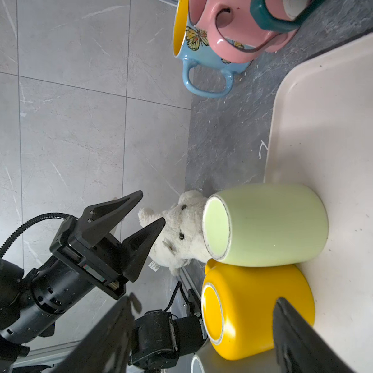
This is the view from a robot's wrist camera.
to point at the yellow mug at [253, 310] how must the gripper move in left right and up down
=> Right: 4.8 cm / down: 9.1 cm.
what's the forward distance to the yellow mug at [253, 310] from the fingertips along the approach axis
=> 5.9 cm.
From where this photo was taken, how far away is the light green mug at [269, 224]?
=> 18.1 cm.
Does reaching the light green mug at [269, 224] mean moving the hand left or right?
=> Right.
